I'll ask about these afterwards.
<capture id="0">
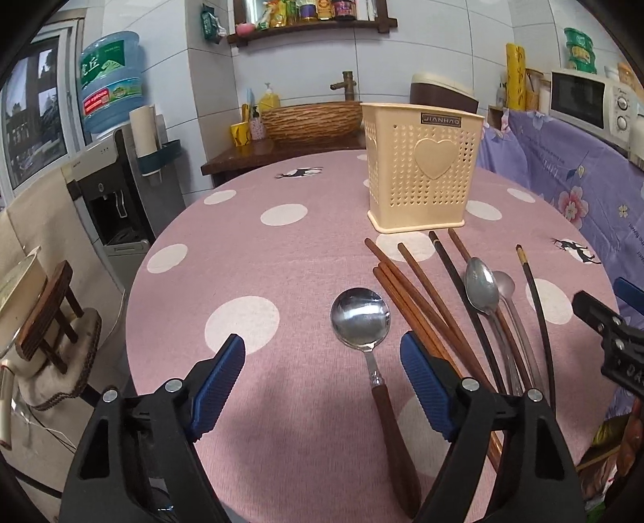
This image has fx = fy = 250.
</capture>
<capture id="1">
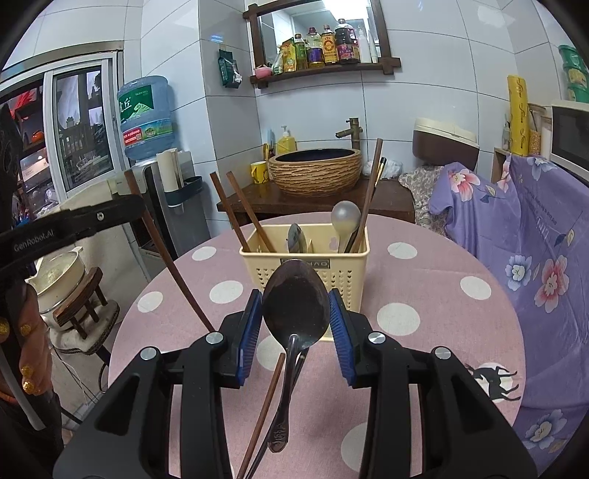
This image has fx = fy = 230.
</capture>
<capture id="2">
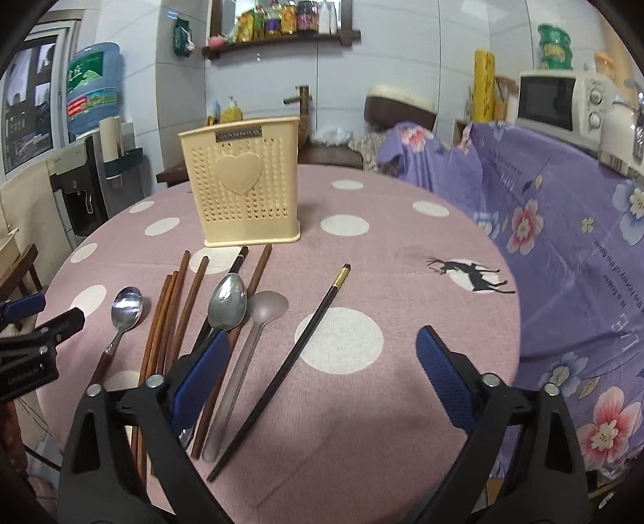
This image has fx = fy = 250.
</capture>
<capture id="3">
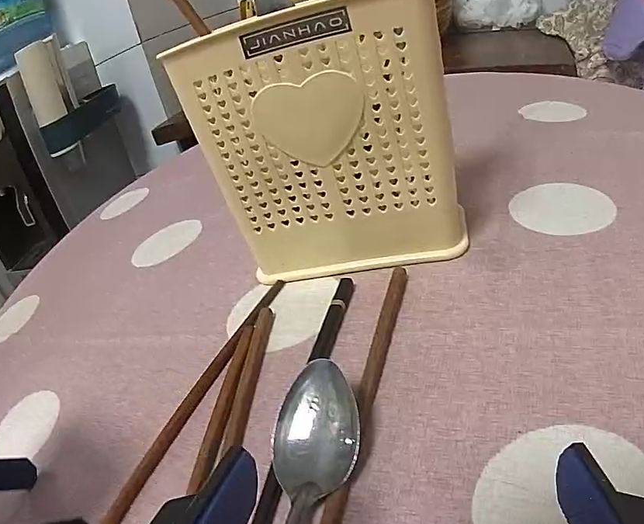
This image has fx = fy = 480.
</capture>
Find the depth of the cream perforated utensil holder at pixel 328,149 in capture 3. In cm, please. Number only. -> 24.2
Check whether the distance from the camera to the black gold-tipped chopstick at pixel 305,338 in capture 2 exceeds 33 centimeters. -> no
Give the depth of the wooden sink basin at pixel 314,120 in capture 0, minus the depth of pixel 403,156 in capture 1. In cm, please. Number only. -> -30.5
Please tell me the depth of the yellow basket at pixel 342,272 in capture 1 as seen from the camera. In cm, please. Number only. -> 23.4
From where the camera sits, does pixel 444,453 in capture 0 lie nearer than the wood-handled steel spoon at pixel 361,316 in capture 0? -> yes
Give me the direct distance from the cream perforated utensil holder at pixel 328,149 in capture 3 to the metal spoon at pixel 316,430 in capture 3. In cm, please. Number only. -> 14.0
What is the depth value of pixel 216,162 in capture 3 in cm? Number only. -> 25.9
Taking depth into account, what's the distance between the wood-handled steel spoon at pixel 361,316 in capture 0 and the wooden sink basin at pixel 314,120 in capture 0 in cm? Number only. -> 71.7
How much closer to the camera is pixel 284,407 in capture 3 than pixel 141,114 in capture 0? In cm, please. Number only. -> 29.7
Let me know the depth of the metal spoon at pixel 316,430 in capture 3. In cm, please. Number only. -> 16.9
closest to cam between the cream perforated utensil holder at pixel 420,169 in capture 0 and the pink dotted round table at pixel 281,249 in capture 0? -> cream perforated utensil holder
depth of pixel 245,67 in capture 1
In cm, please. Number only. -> 96.3
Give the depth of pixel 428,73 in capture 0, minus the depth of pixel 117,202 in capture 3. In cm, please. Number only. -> 11.9
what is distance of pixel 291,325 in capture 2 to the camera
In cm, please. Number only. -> 20.6
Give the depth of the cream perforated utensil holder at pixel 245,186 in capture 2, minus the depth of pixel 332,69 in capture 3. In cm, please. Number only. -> 5.4
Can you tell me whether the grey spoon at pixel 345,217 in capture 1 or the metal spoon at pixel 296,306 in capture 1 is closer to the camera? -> metal spoon
